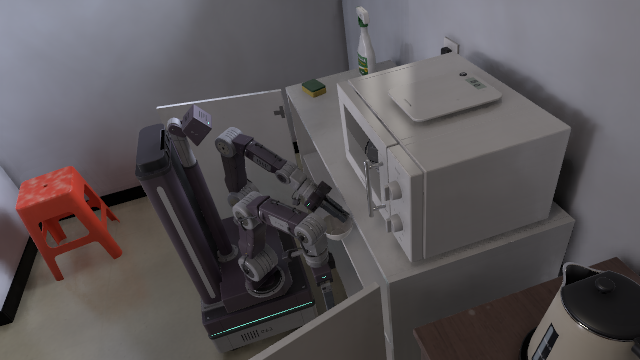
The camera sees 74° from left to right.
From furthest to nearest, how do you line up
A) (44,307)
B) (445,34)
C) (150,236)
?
(150,236) → (44,307) → (445,34)

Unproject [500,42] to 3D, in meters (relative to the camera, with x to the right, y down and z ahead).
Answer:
(0.474, -0.361, 1.114)

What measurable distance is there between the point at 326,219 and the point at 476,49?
74.0cm

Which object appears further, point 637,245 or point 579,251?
point 579,251

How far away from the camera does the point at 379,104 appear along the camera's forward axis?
103.6 centimetres

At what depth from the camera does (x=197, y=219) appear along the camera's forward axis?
4.814ft

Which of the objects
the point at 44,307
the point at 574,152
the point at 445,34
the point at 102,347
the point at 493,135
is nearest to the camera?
the point at 493,135

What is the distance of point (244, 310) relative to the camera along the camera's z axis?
1.62 m

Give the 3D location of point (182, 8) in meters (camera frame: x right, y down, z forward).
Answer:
(-0.694, -0.866, 2.141)

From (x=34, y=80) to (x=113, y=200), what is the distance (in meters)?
0.82

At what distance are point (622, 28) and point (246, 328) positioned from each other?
1.50m

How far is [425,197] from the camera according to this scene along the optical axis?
85.4 centimetres

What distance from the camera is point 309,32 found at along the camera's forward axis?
239.1 cm

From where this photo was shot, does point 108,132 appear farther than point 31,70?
Yes

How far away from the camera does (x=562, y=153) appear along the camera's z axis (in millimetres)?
892

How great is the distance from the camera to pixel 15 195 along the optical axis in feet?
7.87

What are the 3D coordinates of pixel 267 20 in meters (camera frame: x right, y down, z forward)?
(-0.283, -0.861, 2.290)

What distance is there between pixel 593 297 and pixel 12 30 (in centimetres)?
246.1

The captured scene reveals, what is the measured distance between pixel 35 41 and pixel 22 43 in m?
0.06

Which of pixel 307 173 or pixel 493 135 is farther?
pixel 307 173

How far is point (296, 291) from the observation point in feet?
5.43

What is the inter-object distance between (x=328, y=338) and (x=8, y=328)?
6.212 ft

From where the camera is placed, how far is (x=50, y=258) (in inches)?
84.72
